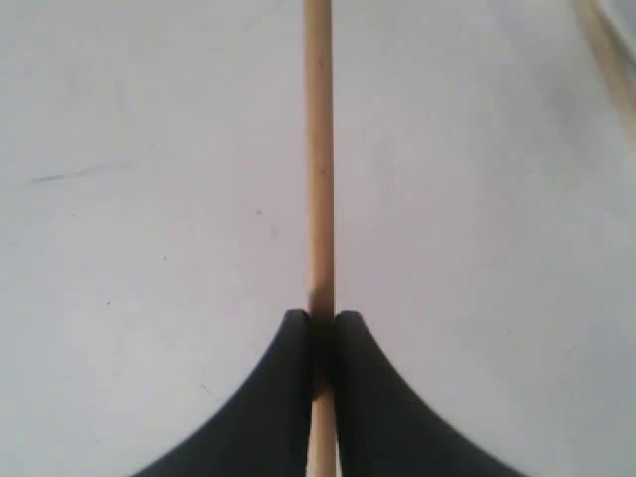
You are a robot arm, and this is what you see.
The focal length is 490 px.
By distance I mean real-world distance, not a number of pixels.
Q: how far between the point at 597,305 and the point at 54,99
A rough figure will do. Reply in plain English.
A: The distance is about 22 cm.
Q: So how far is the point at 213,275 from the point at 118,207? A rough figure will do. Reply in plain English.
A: It comes to 4 cm.
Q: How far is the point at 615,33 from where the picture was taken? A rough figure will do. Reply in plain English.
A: Its depth is about 19 cm.
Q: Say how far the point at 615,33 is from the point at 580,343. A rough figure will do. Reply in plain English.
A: ~12 cm
